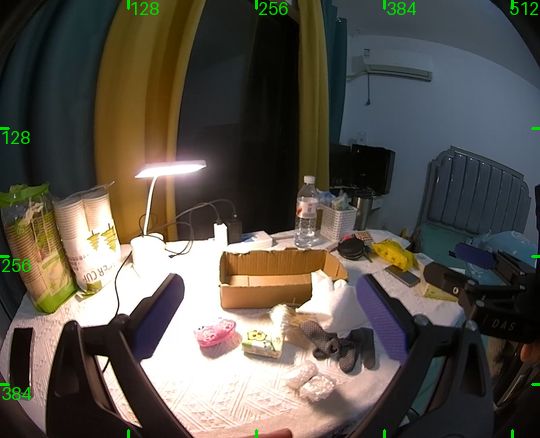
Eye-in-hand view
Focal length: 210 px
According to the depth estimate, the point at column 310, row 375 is 8.5 inches from the camera.
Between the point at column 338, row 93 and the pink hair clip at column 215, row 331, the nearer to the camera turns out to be the pink hair clip at column 215, row 331.
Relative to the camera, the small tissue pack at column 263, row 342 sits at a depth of 11.0 inches.
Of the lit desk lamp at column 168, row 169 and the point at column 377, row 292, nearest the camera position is the point at column 377, row 292.
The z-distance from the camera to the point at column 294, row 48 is 39.3 inches.
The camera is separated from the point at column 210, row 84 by 31.7 inches.
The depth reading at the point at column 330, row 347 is 10.9 inches.
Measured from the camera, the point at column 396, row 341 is 2.4 inches away.
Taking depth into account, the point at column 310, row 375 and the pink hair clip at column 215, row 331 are 6.3 inches apart.
